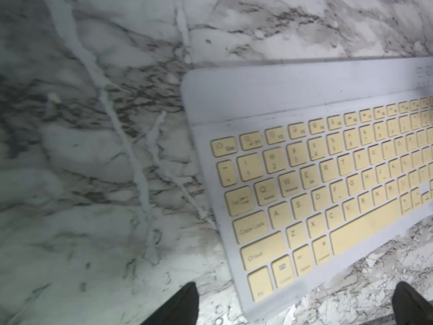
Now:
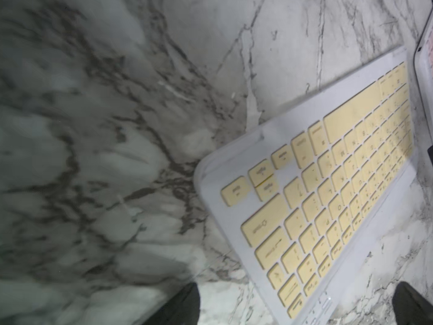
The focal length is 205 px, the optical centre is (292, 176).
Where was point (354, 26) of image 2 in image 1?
out of view
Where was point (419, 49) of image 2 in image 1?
out of view
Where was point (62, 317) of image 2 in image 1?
out of view
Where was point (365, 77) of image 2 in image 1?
out of view
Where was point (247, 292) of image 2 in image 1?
[139, 213]
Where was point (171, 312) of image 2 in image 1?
on the gripper
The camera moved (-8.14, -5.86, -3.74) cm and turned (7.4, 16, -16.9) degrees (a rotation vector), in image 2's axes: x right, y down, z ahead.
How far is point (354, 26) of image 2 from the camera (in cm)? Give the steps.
Match in image 1: out of view, so can't triangulate
Depth by eye ≈ 15.8 cm
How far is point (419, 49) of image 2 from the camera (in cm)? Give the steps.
Match in image 1: out of view, so can't triangulate
Depth by eye ≈ 24.8 cm
